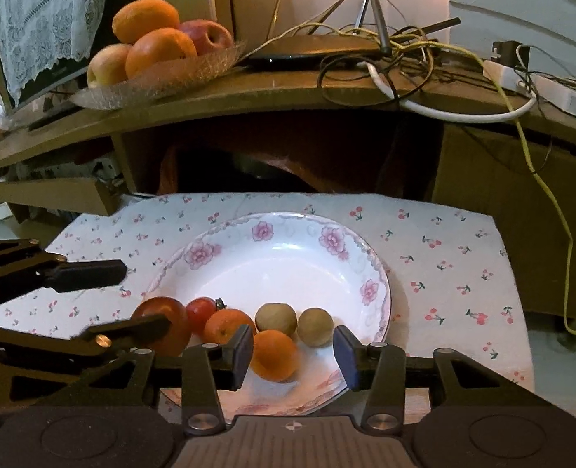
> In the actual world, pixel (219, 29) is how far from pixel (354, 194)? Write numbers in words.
Twenty-seven centimetres
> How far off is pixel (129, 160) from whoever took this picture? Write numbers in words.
Thirty-eight centimetres
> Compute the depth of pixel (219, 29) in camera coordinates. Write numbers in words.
Thirty-two centimetres
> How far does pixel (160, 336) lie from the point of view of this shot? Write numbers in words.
Sixteen centimetres
